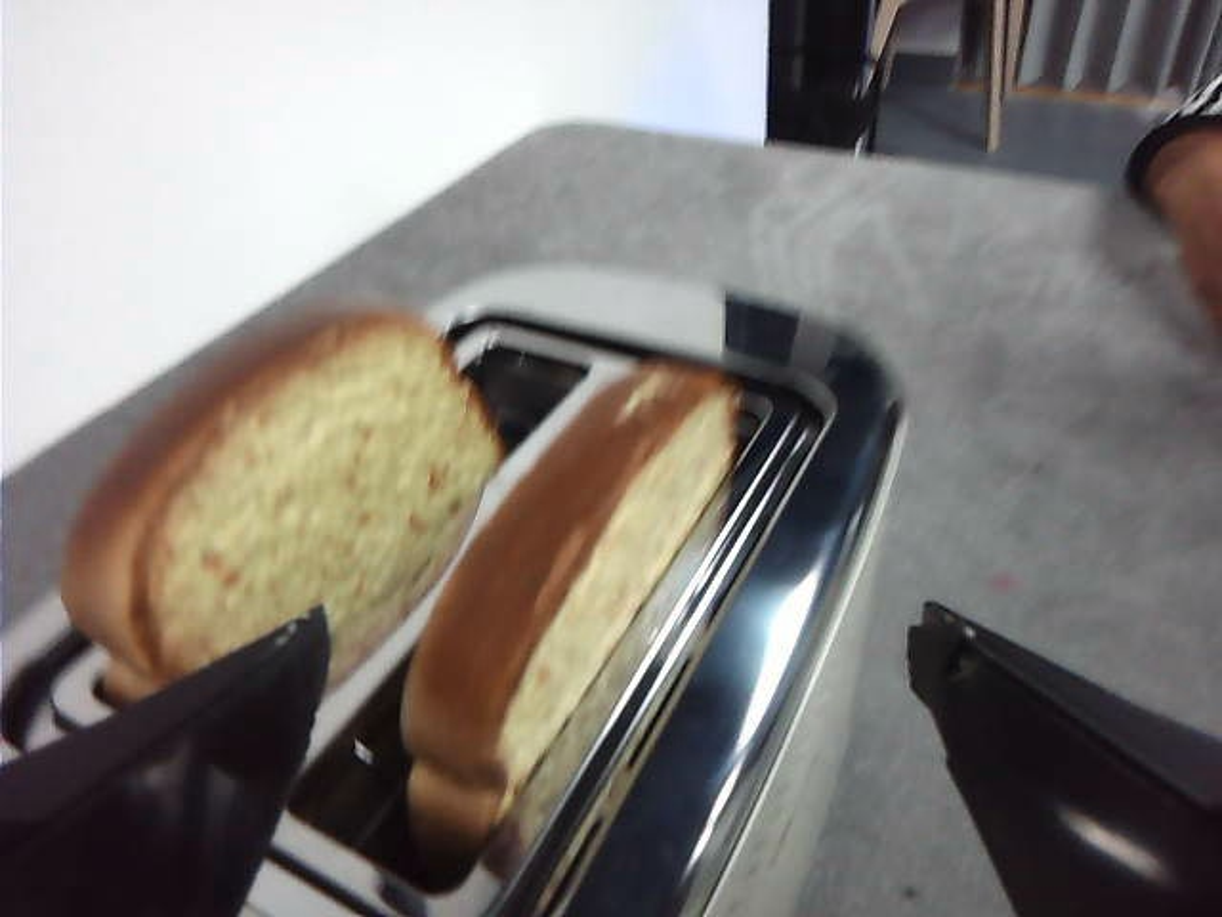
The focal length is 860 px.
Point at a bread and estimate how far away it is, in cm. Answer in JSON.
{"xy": [316, 472], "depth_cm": 19.1}
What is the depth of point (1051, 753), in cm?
9.8
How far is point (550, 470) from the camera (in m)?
0.153
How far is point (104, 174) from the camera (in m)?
0.536
